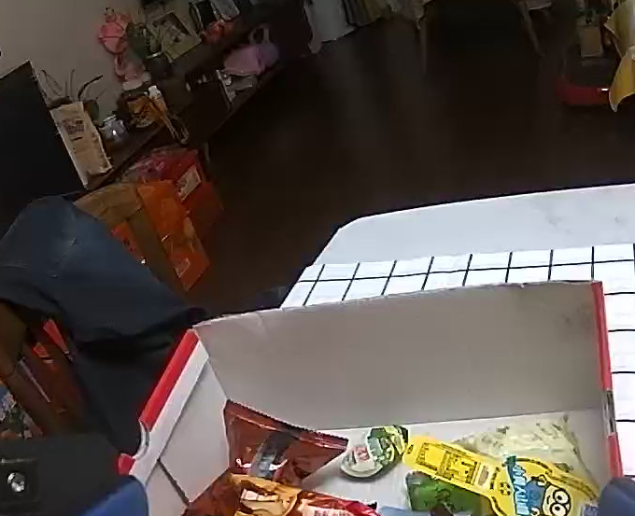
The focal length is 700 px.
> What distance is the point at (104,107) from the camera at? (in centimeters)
Around 304.9 centimeters.
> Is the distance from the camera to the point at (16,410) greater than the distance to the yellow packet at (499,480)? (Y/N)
Y.
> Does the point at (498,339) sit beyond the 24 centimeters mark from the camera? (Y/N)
Y.
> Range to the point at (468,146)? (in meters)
2.547 meters.
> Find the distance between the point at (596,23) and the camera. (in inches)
It's roughly 105.7 inches from the lens.
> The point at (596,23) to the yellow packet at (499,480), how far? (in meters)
Approximately 2.808 meters.
